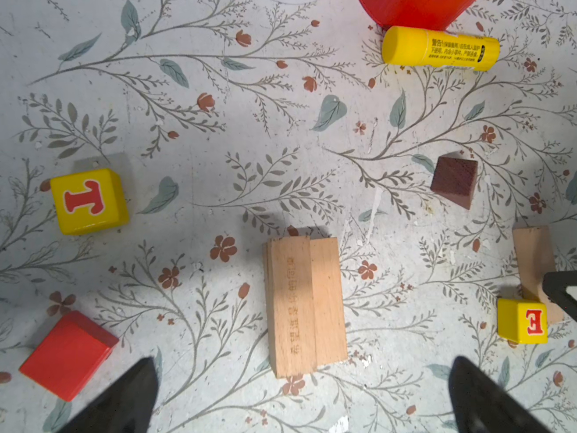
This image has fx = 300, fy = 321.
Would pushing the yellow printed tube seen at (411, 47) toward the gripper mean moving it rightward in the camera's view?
no

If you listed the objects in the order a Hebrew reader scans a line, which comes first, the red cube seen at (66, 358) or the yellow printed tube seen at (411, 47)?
the yellow printed tube

